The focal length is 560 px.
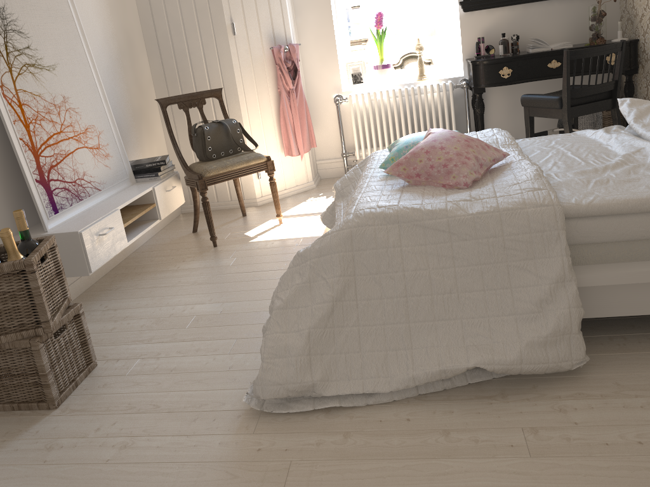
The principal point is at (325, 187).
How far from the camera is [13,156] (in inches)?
100

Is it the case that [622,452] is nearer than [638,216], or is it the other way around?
[622,452]

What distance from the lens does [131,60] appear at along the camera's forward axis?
3722 mm

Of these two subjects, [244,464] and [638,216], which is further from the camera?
[638,216]

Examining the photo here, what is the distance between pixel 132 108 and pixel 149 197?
0.82m

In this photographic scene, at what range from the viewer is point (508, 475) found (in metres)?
1.37

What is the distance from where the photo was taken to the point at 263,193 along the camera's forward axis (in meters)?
4.15

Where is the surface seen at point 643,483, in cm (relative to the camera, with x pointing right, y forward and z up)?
(74, 130, -69)

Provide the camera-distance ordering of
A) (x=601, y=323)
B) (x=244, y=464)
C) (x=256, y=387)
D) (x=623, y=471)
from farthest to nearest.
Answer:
(x=601, y=323) → (x=256, y=387) → (x=244, y=464) → (x=623, y=471)

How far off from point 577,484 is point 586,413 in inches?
10.6

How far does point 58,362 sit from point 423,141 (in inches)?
62.1

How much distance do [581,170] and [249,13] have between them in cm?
263

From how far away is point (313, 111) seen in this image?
4.55 meters

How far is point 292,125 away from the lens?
165 inches

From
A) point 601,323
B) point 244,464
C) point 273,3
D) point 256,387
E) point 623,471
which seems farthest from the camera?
point 273,3

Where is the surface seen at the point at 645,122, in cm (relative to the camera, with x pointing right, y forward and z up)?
(142, 249, 29)

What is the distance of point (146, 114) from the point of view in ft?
12.6

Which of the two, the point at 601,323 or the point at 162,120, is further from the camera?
the point at 162,120

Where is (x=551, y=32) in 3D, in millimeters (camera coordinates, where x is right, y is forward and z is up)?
(1681, 4149, 1146)

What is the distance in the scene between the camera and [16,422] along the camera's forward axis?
6.16 feet

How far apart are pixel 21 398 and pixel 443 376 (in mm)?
1441

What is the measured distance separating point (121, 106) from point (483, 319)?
2690 mm

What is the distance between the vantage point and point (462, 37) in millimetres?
4244
